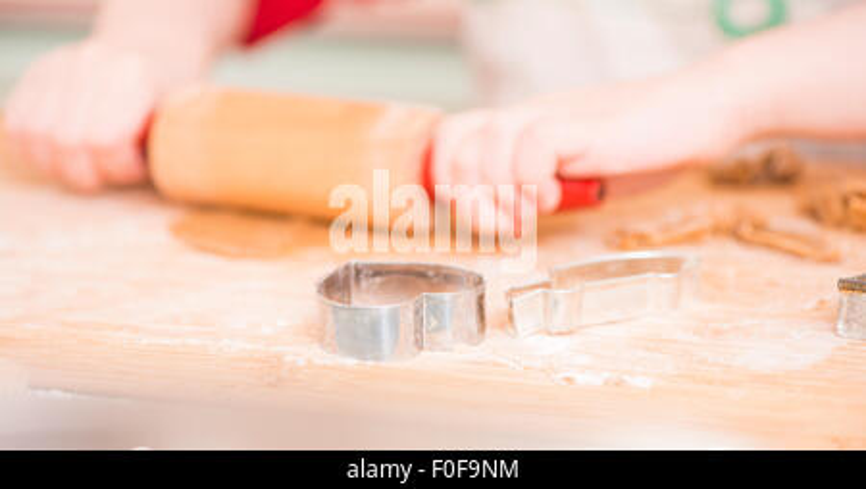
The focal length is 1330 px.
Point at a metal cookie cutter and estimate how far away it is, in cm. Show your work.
Pixel: (601, 291)
Endpoints: (509, 312), (695, 268)
Size in the image = √((695 - 509)² + (312 - 268)²) = 191 px
Real size ≈ 8.5 cm
Depth = focal length · real size / size in the image = 1330 · 8.5 / 191 = 59.2 cm
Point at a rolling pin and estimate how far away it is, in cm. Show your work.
Pixel: (293, 149)
Endpoints: (147, 145), (601, 183)
Size in the image = √((601 - 147)² + (183 - 145)²) = 456 px
Real size ≈ 24.6 cm
Depth = focal length · real size / size in the image = 1330 · 24.6 / 456 = 71.8 cm
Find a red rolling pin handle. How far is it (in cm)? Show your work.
Pixel: (566, 185)
Endpoints: (424, 174), (603, 197)
Size in the image = √((603 - 424)² + (197 - 174)²) = 180 px
Real size ≈ 9.1 cm
Depth = focal length · real size / size in the image = 1330 · 9.1 / 180 = 67.2 cm
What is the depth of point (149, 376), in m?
0.561
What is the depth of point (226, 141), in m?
0.729
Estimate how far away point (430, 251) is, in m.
0.690
